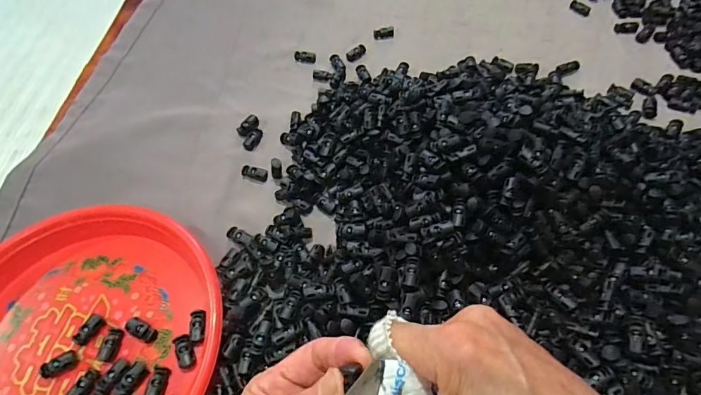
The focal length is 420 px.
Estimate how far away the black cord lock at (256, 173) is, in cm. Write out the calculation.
Edge pixels: (241, 169), (268, 177)
Real size ≈ 3.0 cm
Apparent size = √((268 - 241)² + (177 - 169)²) = 28 px
Distance from the camera = focal length · real size / apparent size = 420 · 3.0 / 28 = 45.0 cm
